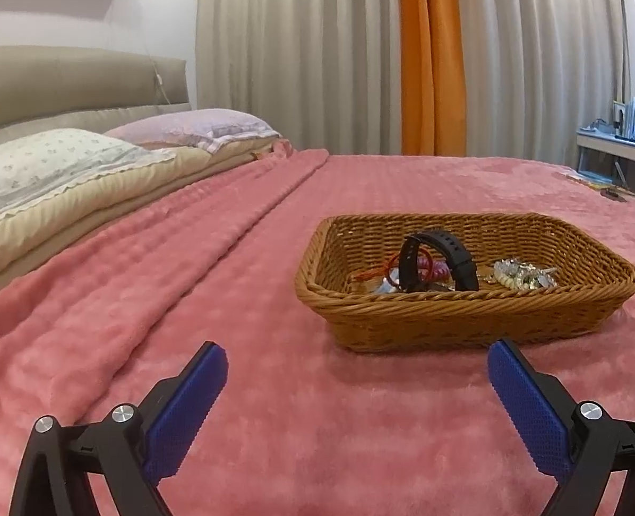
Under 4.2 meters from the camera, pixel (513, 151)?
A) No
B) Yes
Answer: B
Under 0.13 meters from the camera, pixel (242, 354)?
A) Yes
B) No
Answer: B
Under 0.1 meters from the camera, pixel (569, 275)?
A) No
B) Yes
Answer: A
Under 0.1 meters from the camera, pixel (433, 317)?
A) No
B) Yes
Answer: A
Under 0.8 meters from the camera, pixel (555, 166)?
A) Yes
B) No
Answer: B
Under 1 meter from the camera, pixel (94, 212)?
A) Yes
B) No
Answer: A
